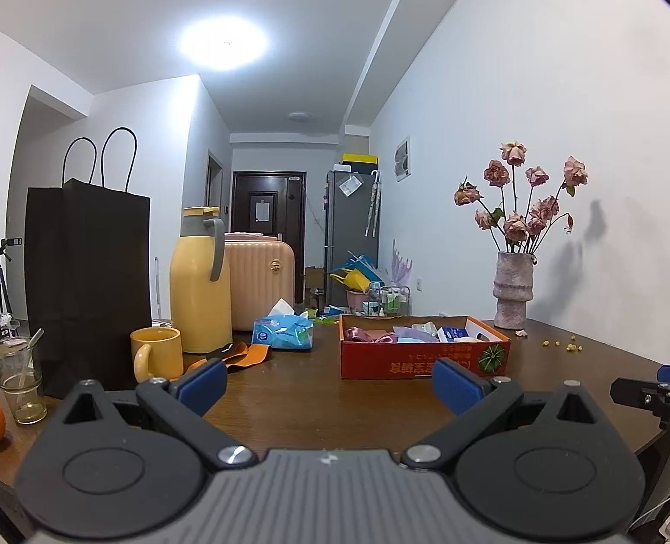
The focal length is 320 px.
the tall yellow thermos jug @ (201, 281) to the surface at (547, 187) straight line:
1164 millimeters
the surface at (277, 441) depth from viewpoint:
349 millimeters
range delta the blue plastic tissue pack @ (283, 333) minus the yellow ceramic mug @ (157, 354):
231 millimeters
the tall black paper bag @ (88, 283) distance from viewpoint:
369 millimeters
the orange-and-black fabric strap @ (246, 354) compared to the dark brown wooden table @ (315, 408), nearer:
The dark brown wooden table
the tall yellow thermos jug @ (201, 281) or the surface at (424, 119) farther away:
The surface at (424, 119)
